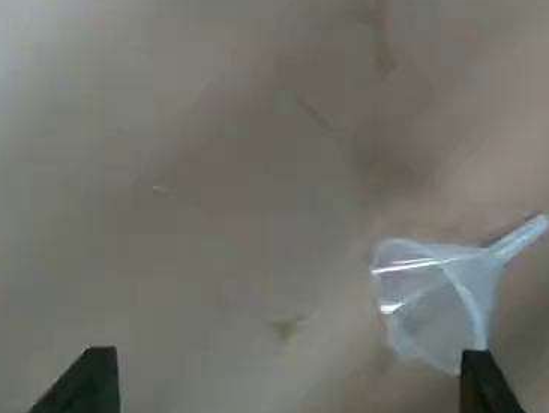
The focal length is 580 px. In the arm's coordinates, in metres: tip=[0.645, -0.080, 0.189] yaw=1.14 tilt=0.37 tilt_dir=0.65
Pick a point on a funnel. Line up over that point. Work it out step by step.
Funnel: pixel (435, 289)
Where the gripper would land: (208, 171)
Error right in the picture ≈ 0.147 m
Error up in the picture ≈ -0.101 m
Picture right, in the arm's axes = (cos(yaw), sin(yaw)) = (cos(1.14), sin(1.14)) = (0.418, 0.909)
Picture up, in the arm's axes = (-sin(yaw), cos(yaw)) = (-0.909, 0.418)
Move = error right × picture right + error up × picture up = 0.147 × (0.418, 0.909) + (-0.101) × (-0.909, 0.418) = (0.153, 0.091) m
New position = tip + move = (0.645, -0.080) + (0.153, 0.091) = (0.798, 0.011) m
Distance to move = √(0.153² + 0.091²) = 0.178 m
Lined up already (within 0.02 m)? 0.178 ≥ 0.02, so no
